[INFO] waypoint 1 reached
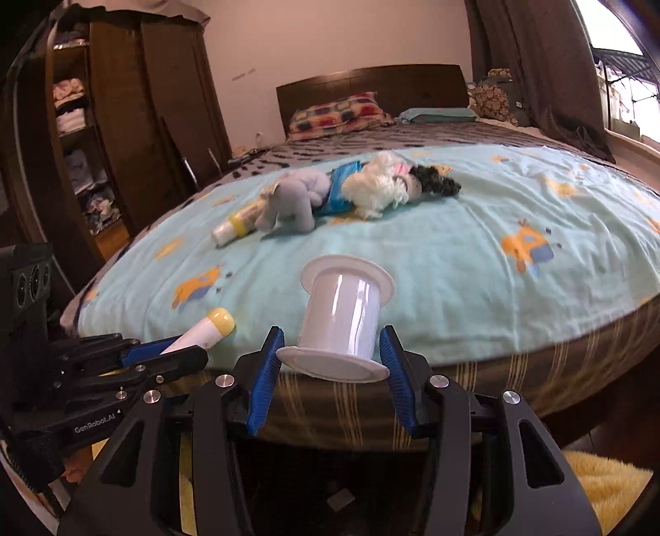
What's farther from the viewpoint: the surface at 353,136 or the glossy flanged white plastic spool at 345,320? the surface at 353,136
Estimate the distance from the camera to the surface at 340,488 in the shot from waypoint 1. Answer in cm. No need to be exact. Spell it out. thirty-eight centimetres
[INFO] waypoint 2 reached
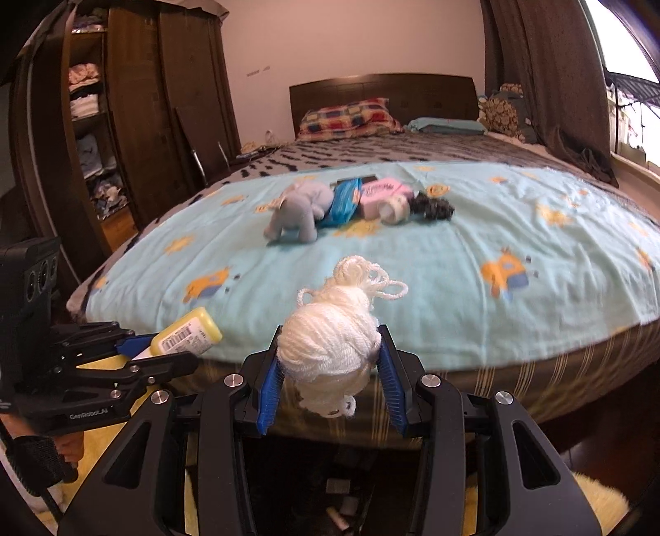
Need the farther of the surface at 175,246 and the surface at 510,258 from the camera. the surface at 175,246
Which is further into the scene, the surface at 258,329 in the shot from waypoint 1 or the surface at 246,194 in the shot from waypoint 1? the surface at 246,194 in the shot from waypoint 1
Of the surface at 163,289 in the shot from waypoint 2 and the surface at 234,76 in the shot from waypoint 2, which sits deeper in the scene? the surface at 234,76 in the shot from waypoint 2
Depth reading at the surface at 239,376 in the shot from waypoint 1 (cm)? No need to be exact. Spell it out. eight centimetres
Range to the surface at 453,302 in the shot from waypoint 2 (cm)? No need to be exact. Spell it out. seventeen centimetres
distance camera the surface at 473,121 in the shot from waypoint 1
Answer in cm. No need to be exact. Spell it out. one hundred twenty-six centimetres
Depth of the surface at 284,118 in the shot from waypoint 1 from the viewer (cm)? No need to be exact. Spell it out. one hundred sixty-nine centimetres
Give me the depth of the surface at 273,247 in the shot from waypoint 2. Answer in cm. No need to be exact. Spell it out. twenty-nine centimetres
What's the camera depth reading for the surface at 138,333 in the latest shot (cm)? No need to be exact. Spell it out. twenty-two centimetres
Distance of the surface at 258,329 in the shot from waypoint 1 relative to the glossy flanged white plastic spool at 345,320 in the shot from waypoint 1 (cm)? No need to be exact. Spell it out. nine centimetres
